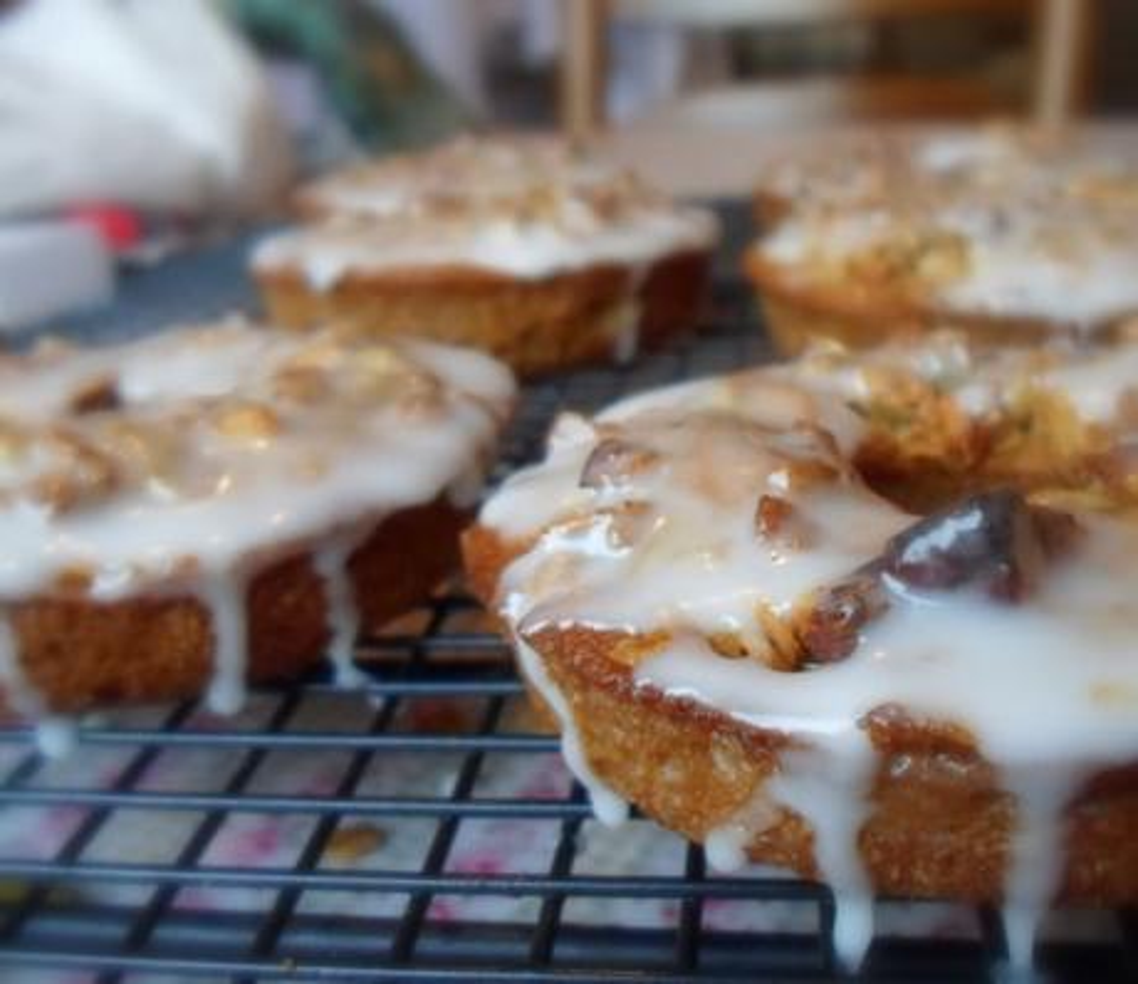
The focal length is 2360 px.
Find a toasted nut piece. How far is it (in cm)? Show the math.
Location: (980, 547)
Edges: (884, 562), (1077, 530)
Span in the image = sqrt((1077 - 884)^2 + (562 - 530)^2) = 196 px
Real span ≈ 2.2 cm
Distance from the camera = focal length * real span / span in the image = 2360 * 2.2 / 196 = 26.5 cm
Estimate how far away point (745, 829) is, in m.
0.271
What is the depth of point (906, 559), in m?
0.265
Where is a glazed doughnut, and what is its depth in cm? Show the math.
Location: (496, 253)
Edges: (258, 248), (708, 258)
Span in the image = sqrt((708 - 258)^2 + (258 - 248)^2) = 450 px
Real span ≈ 7.9 cm
Distance from the camera = focal length * real span / span in the image = 2360 * 7.9 / 450 = 41.4 cm
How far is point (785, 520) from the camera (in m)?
0.277
